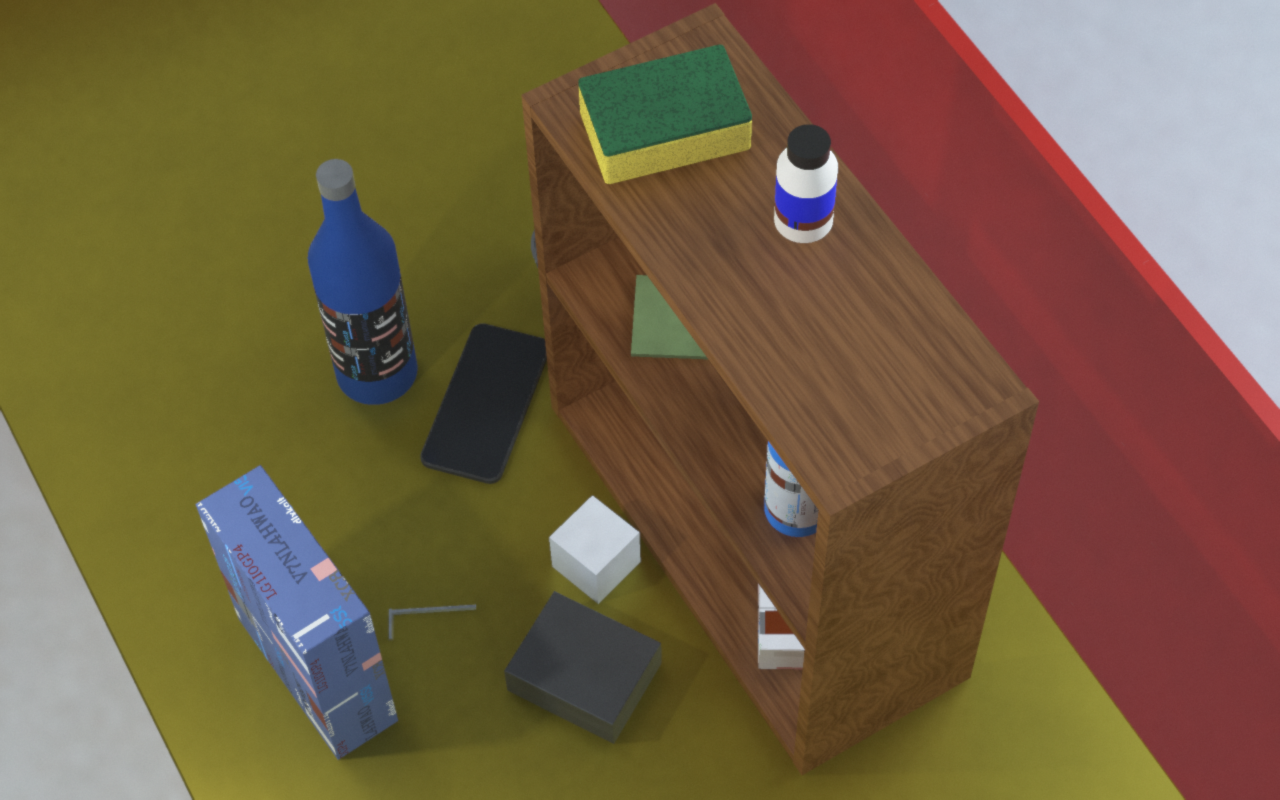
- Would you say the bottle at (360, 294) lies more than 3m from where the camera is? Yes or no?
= No.
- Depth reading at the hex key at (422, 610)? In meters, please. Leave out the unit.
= 2.01
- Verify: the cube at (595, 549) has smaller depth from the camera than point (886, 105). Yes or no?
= Yes.
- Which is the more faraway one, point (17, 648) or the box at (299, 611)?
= point (17, 648)
